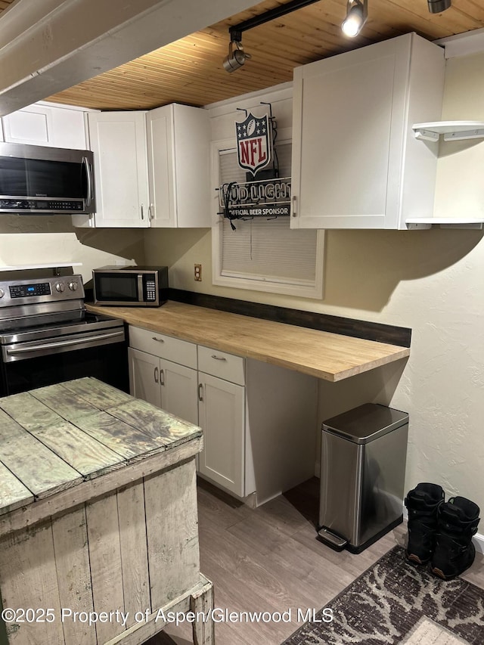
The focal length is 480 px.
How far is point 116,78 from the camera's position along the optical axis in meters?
2.57

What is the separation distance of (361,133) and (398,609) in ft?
6.59

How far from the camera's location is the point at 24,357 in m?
2.81

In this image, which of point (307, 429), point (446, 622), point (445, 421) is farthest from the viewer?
point (307, 429)

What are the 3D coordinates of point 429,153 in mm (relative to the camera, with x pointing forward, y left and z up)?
(2150, -839, 756)

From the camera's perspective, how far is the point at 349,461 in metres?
2.24

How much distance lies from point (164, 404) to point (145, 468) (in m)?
1.65

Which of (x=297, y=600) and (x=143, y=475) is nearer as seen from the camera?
(x=143, y=475)

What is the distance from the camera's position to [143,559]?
1470mm

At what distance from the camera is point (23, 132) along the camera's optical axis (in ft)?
9.93

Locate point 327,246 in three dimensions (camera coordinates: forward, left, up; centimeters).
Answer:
(273, -49, 43)

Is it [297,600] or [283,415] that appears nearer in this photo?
[297,600]

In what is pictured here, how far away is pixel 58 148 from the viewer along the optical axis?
124 inches

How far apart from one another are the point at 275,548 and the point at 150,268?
2081 millimetres

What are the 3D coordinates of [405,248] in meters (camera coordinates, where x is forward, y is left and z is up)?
(2.38, -0.81, 0.37)

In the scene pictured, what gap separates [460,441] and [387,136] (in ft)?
4.76

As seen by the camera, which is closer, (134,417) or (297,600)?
(134,417)

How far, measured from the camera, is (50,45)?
150 cm

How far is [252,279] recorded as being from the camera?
10.5ft

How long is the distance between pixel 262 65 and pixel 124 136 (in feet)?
4.34

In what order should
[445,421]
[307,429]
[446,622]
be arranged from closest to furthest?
[446,622], [445,421], [307,429]

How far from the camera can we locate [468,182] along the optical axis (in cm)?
213

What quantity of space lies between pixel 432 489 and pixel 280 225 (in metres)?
1.69
